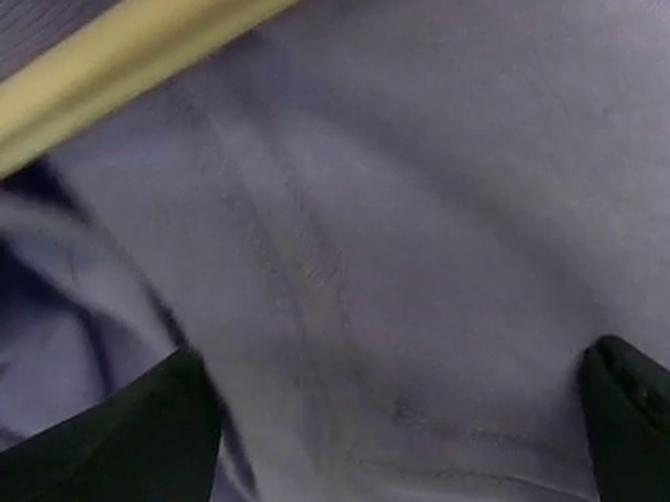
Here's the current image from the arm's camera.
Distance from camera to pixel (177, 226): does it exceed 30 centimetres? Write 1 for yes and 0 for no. 0
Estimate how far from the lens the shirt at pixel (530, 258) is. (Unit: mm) ~126 millimetres.
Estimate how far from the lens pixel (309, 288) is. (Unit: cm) ~13.0 centimetres.
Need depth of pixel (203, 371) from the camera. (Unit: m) ~0.136 metres.
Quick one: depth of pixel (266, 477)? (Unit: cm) ~15.2 centimetres.
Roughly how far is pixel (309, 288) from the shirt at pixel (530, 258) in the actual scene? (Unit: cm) ~3.4 centimetres.
